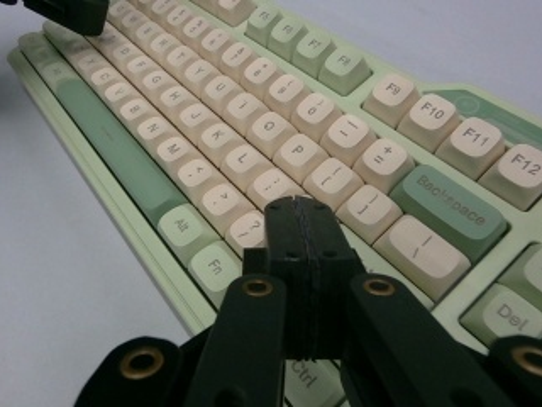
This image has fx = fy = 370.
Camera distance of the keyboard at [199, 102]? Approx. 18.1 cm
Camera distance of the point at [234, 316]? Approx. 6.4 cm
Camera distance of the point at [51, 72]? Approx. 21.3 cm
Camera distance of the point at [71, 292]? Approx. 16.7 cm
Camera distance of the point at [244, 178]? Approx. 15.1 cm
Camera distance of the point at [403, 239]? Approx. 12.6 cm
Estimate depth: the point at [48, 340]. Approx. 15.6 cm
Compute the norm of the vector from the point at [403, 239] to the keyboard at [199, 102]. Approx. 11.6 cm
